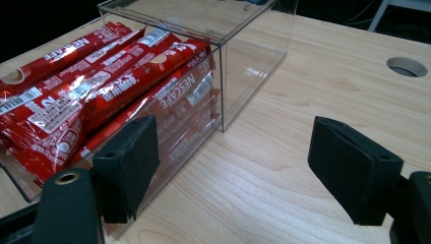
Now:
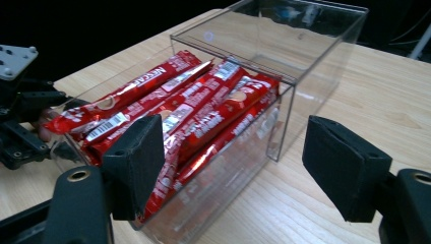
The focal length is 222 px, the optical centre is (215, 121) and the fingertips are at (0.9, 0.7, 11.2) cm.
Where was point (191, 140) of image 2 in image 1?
[98, 104]
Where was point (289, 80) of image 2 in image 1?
[214, 41]
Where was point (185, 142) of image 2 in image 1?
[90, 105]
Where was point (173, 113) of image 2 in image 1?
[87, 80]
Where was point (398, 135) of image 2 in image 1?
[339, 98]
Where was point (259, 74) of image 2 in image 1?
[189, 39]
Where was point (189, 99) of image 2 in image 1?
[109, 66]
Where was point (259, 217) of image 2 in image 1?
[203, 187]
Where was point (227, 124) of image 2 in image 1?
[147, 88]
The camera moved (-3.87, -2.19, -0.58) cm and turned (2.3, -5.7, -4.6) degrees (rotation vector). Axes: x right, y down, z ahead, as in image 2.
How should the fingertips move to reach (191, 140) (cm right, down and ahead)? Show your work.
Same point in image 1: (98, 104)
Lens distortion: small
Without the rotation = (98, 104) rotated by (-2.3, 5.7, 4.6) degrees = (126, 105)
Shift in x = 126 - 191 = -65 px
Pixels from centre = 126 - 215 = -89 px
Depth = (focal length * move right - pixels from centre * move ahead) / shift = (222 * (-3.87) - (-89) * (-0.58)) / (-65) = (-859.14 - 51.62) / (-65) = -910.76 / (-65) = 14.0 cm
Right of the camera = (x - centre x) * depth / focal length = (191 - 215) * 14.0 / 222 = -1.5 cm
Down from the camera = (y - centre y) * depth / focal length = (140 - 121) * 14.0 / 222 = 1.2 cm
Offset = (right, down, depth) - fingertips = (-1.5, 1.2, 14.0) - (0.9, 0.7, 11.2) = (-2.4, 0.5, 2.8) cm
Is that point where the fingertips would close? no
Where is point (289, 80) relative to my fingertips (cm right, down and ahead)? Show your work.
Same point in image 1: (214, 41)
Lens distortion: small
Without the rotation = (214, 41) rotated by (-2.3, 5.7, 4.6) degrees = (242, 52)
Shift in x = 242 - 289 = -47 px
Pixels from centre = 242 - 215 = 27 px
Depth = (focal length * move right - pixels from centre * move ahead) / shift = (222 * (-3.87) - 27 * (-0.58)) / (-47) = (-859.14 - (-15.66)) / (-47) = -843.48 / (-47) = 17.9 cm
Right of the camera = (x - centre x) * depth / focal length = (289 - 215) * 17.9 / 222 = 6.0 cm
Down from the camera = (y - centre y) * depth / focal length = (80 - 121) * 17.9 / 222 = -3.3 cm
Offset = (right, down, depth) - fingertips = (6.0, -3.3, 17.9) - (0.9, 0.7, 11.2) = (5.1, -4.0, 6.7) cm
Is that point where the fingertips would close? no
